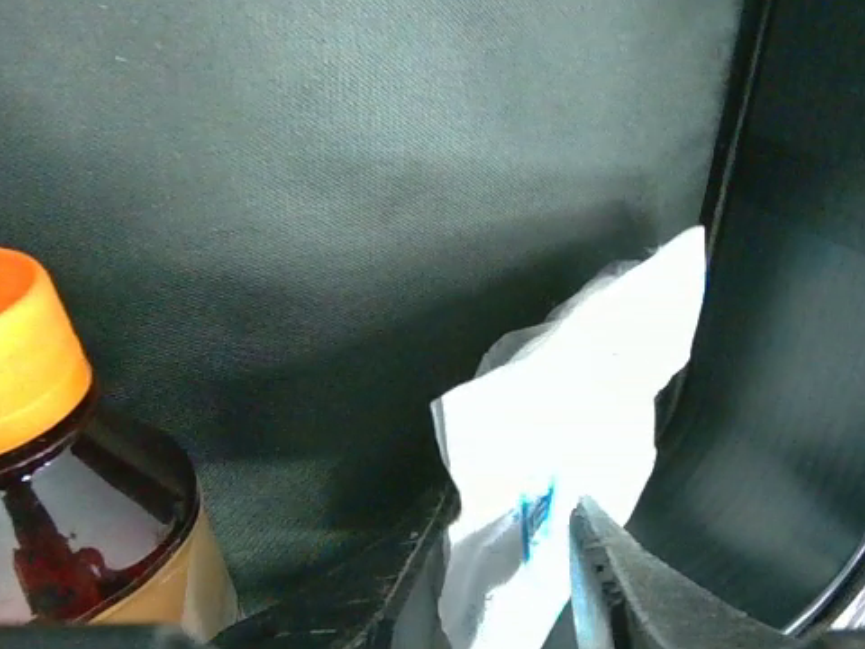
What distance separates the bottle from the camera (m)? Digits only.

0.093

How far would my fingertips travel in a straight line to get to the orange cap (m)? Digits only.

0.091

Could you tell me how far to the left or right the bottle is from the fingers (m)?

left: 0.056

